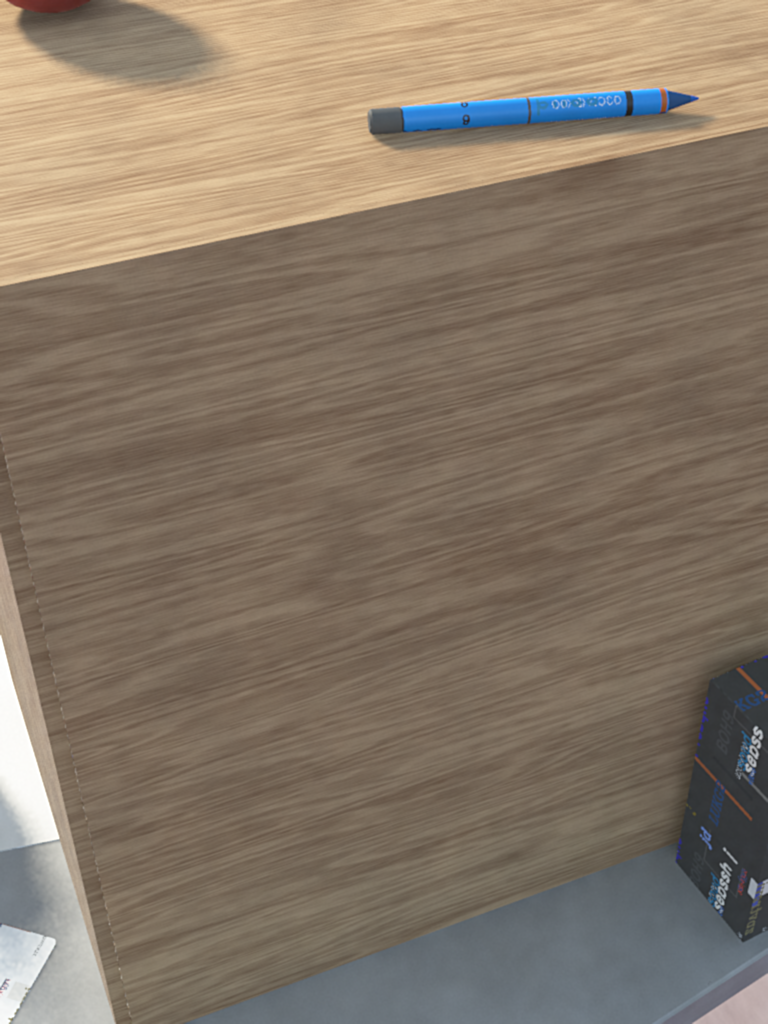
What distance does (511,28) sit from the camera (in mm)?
678

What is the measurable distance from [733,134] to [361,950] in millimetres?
502

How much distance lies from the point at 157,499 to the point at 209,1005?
0.362 metres

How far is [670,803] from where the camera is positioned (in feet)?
2.884

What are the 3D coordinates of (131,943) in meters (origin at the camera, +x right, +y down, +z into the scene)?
(-0.131, 0.223, 0.756)

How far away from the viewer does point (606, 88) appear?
626mm

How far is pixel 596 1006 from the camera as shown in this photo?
0.824m

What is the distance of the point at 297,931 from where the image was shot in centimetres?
80.7

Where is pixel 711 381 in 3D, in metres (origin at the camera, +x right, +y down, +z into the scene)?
(0.151, -0.060, 0.673)

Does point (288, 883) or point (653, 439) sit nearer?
point (653, 439)

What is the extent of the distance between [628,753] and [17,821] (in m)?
0.389

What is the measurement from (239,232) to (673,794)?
1.611 ft

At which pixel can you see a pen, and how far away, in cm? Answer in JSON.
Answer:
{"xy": [524, 110], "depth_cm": 59.3}

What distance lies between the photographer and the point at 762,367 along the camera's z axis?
0.681m

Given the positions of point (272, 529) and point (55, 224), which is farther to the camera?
point (272, 529)

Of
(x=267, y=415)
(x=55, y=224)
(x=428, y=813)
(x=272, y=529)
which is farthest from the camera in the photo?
(x=428, y=813)

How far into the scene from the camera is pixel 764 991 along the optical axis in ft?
5.233

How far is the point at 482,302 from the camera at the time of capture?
0.593 meters
